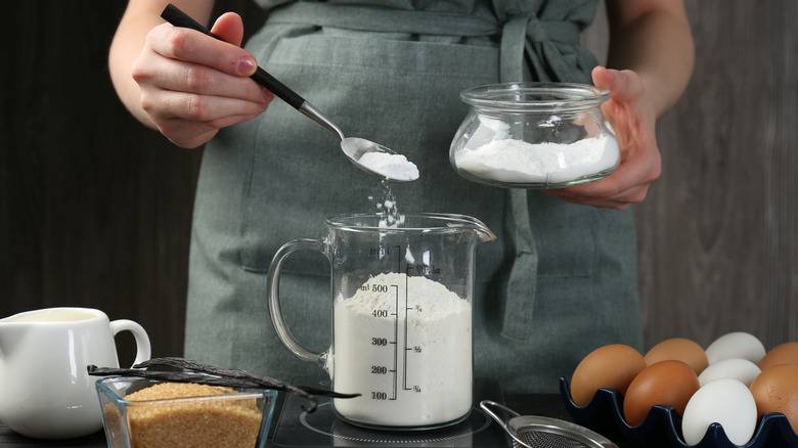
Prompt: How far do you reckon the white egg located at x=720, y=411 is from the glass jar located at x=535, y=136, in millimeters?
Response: roughly 205 mm

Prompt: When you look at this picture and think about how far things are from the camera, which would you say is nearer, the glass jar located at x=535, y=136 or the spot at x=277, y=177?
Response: The glass jar located at x=535, y=136, it seems.

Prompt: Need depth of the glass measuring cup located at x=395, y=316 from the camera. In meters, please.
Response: 0.744 m from the camera.

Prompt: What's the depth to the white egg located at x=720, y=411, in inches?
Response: Roughly 27.8 in.

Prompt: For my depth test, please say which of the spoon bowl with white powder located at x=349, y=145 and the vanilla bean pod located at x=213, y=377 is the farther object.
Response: The spoon bowl with white powder is further away.

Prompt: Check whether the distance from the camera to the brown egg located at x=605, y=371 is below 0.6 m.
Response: No.

